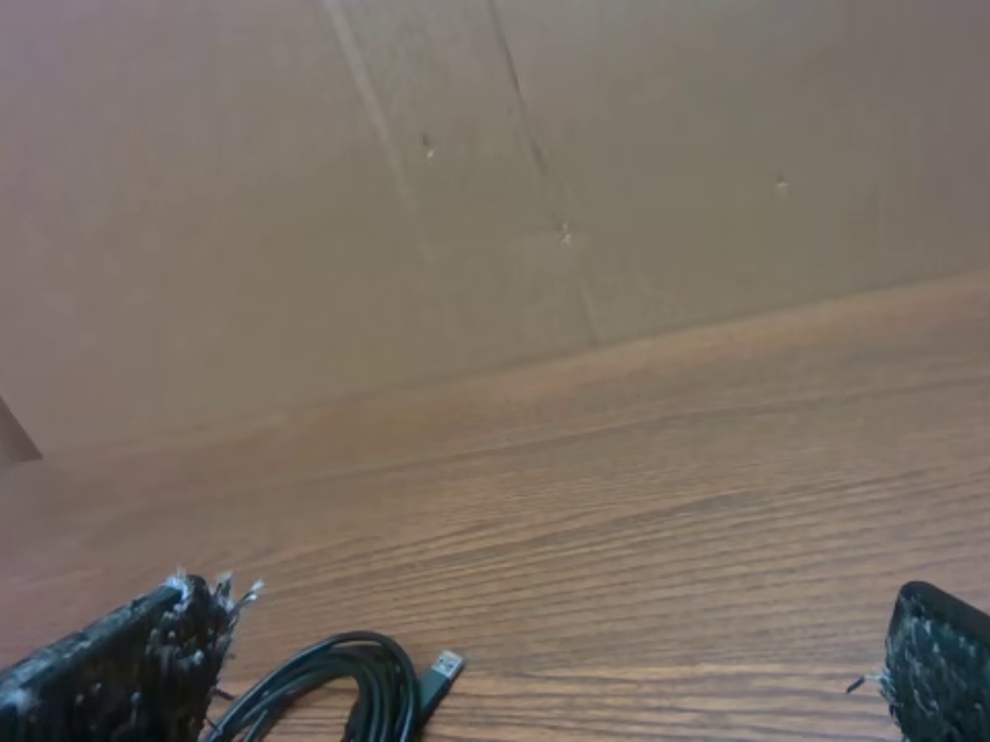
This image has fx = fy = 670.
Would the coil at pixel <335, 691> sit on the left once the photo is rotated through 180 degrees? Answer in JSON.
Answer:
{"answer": "no"}
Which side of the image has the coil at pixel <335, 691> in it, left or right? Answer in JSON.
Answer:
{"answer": "left"}
